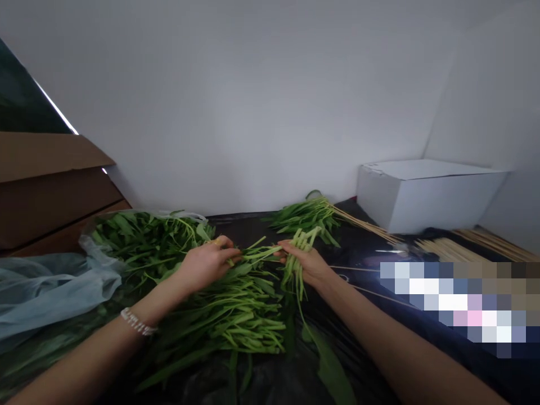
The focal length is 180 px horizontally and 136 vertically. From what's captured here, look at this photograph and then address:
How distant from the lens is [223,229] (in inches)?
26.79

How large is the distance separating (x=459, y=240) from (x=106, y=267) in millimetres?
826

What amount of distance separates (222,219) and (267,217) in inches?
8.00

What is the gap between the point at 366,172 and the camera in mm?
613

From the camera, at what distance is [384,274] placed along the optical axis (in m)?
0.372

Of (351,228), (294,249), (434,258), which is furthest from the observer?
(351,228)

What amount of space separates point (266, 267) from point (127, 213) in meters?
0.449

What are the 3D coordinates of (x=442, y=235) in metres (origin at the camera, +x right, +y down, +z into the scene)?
(0.431, 0.111, 0.495)

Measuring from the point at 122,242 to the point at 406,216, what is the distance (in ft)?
2.424

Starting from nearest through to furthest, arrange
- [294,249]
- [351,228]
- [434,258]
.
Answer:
1. [294,249]
2. [434,258]
3. [351,228]

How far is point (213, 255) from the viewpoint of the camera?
11.11 inches

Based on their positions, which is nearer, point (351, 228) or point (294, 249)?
point (294, 249)

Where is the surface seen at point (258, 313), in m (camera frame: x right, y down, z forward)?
(-0.022, 0.267, 0.312)

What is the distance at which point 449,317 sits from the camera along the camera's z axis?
12.64 inches

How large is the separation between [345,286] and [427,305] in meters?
0.162

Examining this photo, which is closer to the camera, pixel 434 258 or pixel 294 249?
pixel 294 249

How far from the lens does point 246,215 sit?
0.767 meters

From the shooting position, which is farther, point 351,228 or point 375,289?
point 351,228

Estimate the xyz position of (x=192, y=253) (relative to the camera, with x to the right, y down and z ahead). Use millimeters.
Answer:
(-137, 119, 290)

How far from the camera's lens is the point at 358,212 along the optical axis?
70.1cm

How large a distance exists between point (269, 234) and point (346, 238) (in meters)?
0.234

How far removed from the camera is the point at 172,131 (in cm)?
121.9

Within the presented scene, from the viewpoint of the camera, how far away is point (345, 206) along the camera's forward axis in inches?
29.11
